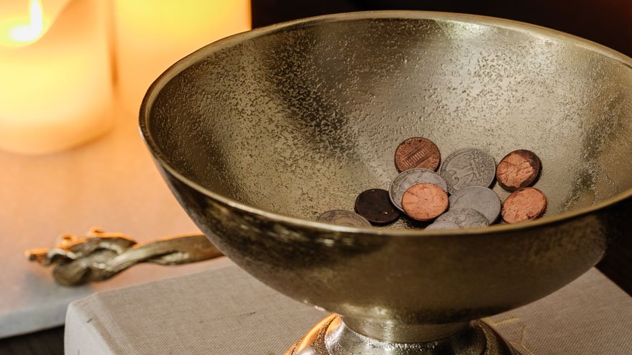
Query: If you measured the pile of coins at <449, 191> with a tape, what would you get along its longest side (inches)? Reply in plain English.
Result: Tip to tip, the pile of coins at <449, 191> measures about 3.6 in.
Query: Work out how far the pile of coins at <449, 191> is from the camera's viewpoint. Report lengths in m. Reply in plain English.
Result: The z-distance from the camera to the pile of coins at <449, 191> is 0.940 m.
